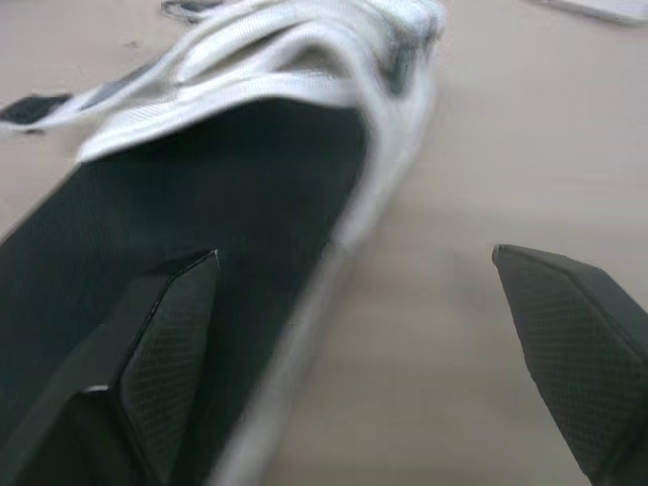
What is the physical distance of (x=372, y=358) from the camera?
106 millimetres

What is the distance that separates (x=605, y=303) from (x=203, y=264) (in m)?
0.077

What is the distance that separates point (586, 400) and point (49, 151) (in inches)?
7.16

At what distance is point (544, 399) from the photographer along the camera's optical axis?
81 millimetres

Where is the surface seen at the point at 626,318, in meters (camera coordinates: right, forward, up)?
(0.048, 0.063, -0.012)

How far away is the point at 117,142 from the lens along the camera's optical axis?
12.6 centimetres

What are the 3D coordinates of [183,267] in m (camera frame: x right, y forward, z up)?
(-0.029, 0.080, -0.005)

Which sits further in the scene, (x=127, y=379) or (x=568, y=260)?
(x=568, y=260)

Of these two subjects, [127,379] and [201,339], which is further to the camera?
[201,339]

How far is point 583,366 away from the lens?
6.7cm

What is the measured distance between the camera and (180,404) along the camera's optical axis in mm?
71

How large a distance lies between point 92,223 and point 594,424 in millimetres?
127

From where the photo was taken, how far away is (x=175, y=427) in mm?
68

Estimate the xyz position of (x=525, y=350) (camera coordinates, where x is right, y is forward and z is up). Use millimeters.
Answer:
(45, 90, -25)

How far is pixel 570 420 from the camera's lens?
0.234 feet

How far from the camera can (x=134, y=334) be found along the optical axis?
0.201 ft

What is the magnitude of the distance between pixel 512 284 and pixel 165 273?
0.254ft

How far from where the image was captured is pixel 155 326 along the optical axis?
0.065m

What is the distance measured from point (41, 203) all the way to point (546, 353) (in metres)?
0.140

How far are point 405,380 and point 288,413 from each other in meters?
0.031
